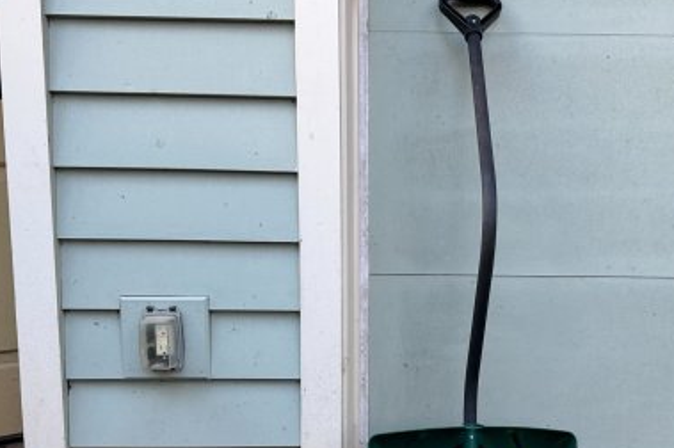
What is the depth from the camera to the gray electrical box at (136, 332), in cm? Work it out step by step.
Edge pixels: (120, 336), (210, 336)
True size parallel to the image plane ≈ 22.9 cm
Size in pixels = 210 - 120 = 90 px
Focal length ≈ 780 px
Distance = focal length · true size / size in pixels = 780 · 22.9 / 90 = 198.5 cm
